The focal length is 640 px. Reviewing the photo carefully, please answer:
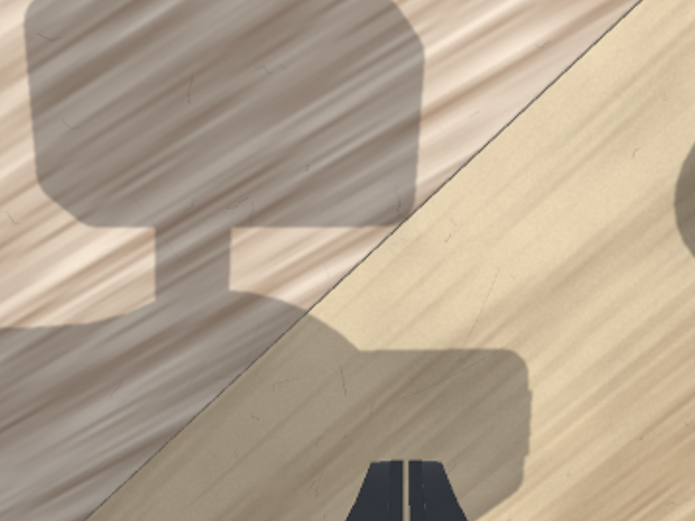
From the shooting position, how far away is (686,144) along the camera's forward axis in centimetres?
13.3

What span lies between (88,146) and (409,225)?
0.070m

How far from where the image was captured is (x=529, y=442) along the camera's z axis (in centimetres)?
15.2

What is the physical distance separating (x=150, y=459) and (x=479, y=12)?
127 mm

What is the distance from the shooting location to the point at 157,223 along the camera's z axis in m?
0.146

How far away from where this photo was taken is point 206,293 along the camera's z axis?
0.490ft

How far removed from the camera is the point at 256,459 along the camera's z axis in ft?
0.513

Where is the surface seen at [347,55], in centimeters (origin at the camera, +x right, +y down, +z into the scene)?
(0.0, -4.2, 13.5)

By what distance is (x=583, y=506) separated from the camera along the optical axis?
15.5 centimetres

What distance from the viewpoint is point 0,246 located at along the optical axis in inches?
5.86

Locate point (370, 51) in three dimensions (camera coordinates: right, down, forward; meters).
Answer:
(0.005, -0.043, 0.134)

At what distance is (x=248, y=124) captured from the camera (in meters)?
0.139

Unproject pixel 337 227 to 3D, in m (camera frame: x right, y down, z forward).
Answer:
(-0.002, -0.007, 0.144)

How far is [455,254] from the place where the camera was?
0.141m
